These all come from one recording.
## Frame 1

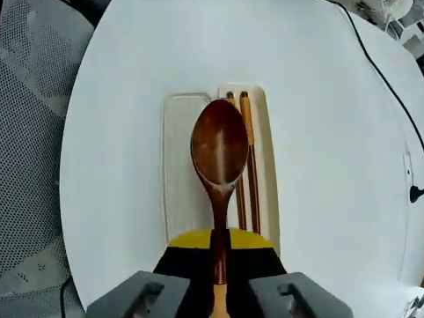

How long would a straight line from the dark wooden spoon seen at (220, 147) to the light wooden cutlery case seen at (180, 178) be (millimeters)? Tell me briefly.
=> Around 75 millimetres.
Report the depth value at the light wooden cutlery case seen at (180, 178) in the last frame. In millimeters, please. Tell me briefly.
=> It's 183 millimetres away.
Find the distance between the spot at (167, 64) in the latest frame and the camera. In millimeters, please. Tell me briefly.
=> Approximately 206 millimetres.
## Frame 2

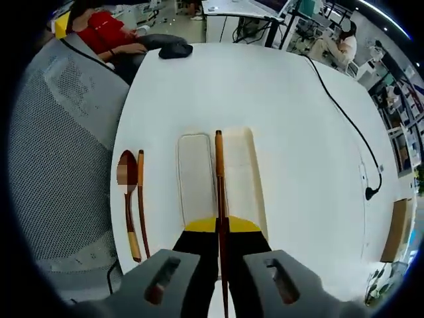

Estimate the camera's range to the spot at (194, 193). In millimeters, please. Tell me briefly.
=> The spot at (194, 193) sits about 197 millimetres away.
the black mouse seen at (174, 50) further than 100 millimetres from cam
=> yes
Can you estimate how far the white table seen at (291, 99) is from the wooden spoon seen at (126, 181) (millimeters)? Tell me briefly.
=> About 369 millimetres, straight-line.
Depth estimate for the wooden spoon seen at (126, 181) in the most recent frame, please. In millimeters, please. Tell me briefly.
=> 182 millimetres.
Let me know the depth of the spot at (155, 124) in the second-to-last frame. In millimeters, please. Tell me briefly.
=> Estimated at 190 millimetres.
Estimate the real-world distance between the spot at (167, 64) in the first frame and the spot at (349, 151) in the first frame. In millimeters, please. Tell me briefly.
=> Roughly 271 millimetres.
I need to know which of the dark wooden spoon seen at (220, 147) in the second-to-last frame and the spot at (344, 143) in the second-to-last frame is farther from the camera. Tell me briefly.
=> I'd go with the spot at (344, 143) in the second-to-last frame.
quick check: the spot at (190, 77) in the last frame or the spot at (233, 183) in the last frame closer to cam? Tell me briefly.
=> Going with the spot at (233, 183) in the last frame.
